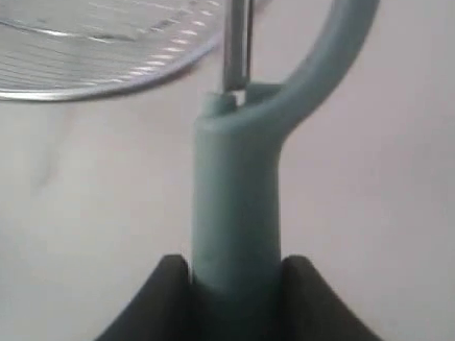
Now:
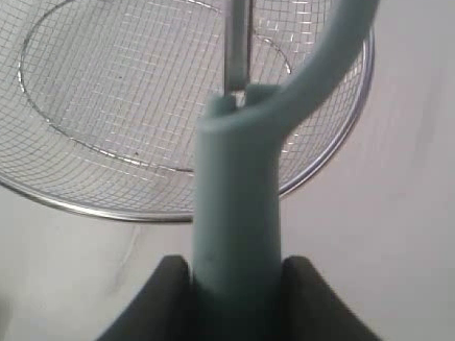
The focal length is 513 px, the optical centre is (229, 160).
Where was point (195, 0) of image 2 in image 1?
out of view
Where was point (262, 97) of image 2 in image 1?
moved
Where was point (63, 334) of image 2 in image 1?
out of view
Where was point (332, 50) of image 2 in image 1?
moved
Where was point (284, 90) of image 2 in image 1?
moved
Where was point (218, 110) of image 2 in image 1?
moved
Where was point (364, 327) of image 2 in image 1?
on the gripper
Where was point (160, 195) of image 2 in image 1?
[79, 68]
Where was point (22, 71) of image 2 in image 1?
out of view
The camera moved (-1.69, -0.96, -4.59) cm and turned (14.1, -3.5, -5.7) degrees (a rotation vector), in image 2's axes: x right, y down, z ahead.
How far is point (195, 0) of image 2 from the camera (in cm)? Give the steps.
Same point in image 1: out of view, so can't triangulate
Depth by eye ~ 37.4 cm
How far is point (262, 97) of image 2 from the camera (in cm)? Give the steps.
Same point in image 1: it moved, so can't triangulate
Depth by eye ~ 10.6 cm
